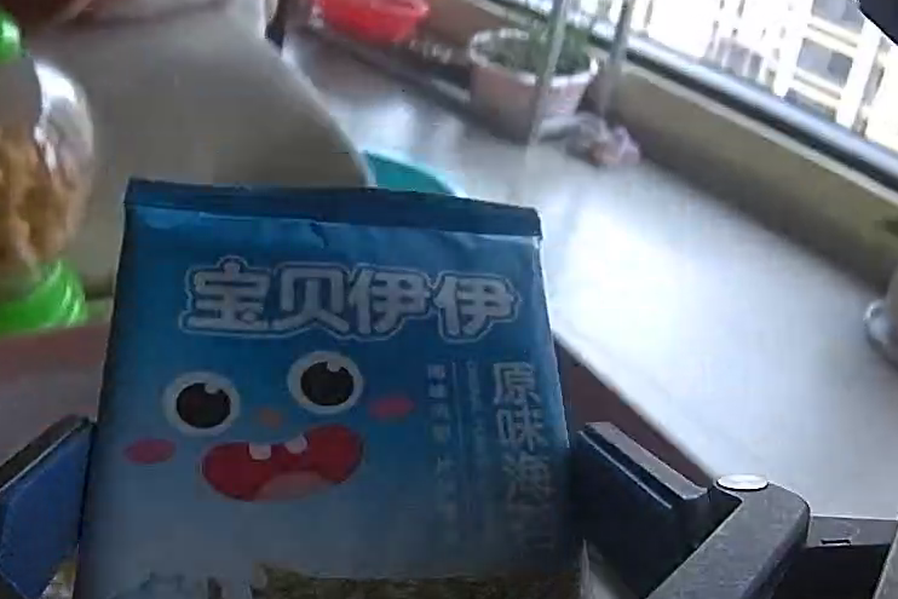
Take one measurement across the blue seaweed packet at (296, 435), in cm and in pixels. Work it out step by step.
Real size ≈ 6.7 cm
Edges: (95, 435), (566, 435)
Size in pixels = 566 - 95 = 471 px
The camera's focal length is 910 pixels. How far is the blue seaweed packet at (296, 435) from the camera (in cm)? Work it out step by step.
Depth = focal length · real size / size in pixels = 910 · 6.7 / 471 = 12.9 cm
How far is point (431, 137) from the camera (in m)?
2.179
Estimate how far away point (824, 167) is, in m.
1.816
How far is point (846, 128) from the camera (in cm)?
191.7
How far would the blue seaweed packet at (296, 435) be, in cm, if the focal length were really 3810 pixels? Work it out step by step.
Depth = focal length · real size / size in pixels = 3810 · 6.7 / 471 = 54.2 cm
